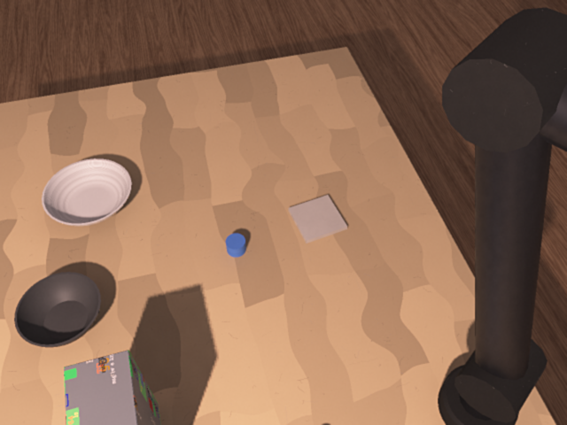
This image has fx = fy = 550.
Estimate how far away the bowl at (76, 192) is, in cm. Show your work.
Physical size ≈ 13.5 cm
Edge pixels: (43, 192), (129, 192)
Size in pixels = 129 - 43 = 86 px
Depth = focal length · physical size / size in pixels = 550 · 13.5 / 86 = 86.3 cm
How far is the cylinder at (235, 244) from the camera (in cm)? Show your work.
Physical size ≈ 3.3 cm
Edge pixels: (234, 234), (237, 256)
Size in pixels = √((237 - 234)² + (256 - 234)²) = 22 px
Depth = focal length · physical size / size in pixels = 550 · 3.3 / 22 = 82.5 cm
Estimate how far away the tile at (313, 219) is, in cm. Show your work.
Physical size ≈ 6.9 cm
Edge pixels: (297, 225), (337, 211)
Size in pixels = √((337 - 297)² + (225 - 211)²) = 42 px
Depth = focal length · physical size / size in pixels = 550 · 6.9 / 42 = 90.4 cm
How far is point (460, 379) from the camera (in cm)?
58.7
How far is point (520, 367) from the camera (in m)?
0.549
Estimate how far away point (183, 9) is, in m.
2.466
